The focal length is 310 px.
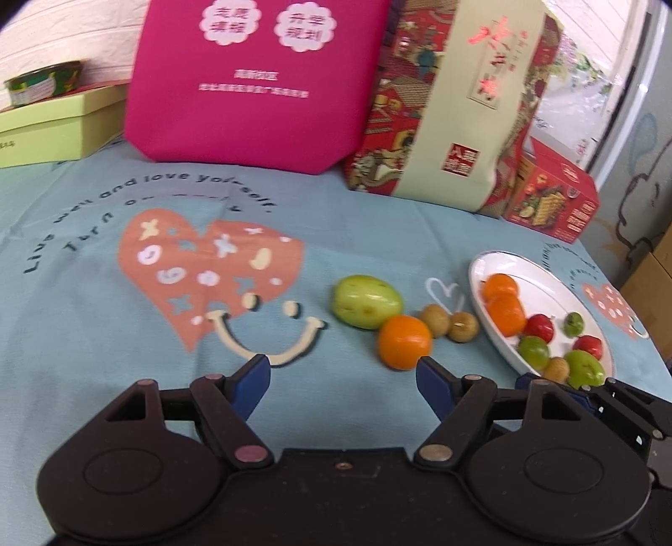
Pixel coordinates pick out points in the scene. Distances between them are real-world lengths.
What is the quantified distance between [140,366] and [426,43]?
38.4 cm

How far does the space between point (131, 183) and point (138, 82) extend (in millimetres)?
124

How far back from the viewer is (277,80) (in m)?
0.29

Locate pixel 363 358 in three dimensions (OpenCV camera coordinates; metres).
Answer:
(0.013, 0.046, 0.200)

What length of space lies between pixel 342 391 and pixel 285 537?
0.463 feet

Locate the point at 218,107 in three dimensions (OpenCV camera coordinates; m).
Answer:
(-0.141, -0.203, 0.289)

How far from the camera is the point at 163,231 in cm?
22.0

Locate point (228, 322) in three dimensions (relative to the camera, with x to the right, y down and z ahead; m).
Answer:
(-0.072, 0.022, 0.187)

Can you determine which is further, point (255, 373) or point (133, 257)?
point (133, 257)

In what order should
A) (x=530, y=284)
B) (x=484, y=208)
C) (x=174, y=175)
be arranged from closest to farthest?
(x=174, y=175), (x=530, y=284), (x=484, y=208)

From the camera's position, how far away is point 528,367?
0.20 m

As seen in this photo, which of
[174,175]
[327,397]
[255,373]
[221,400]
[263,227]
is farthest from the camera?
[174,175]

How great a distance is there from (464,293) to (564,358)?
12.0 cm

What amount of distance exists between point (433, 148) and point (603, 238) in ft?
2.77

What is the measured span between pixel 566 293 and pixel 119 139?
641 millimetres

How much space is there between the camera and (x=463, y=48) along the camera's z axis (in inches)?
9.91

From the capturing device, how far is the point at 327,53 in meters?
0.29

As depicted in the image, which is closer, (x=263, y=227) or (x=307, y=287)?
(x=307, y=287)

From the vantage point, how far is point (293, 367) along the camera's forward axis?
0.589ft

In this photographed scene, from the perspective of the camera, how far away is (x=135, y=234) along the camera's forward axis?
21.0 cm

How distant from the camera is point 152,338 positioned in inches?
6.26

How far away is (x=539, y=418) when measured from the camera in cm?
6.7

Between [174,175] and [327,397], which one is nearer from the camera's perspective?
[327,397]
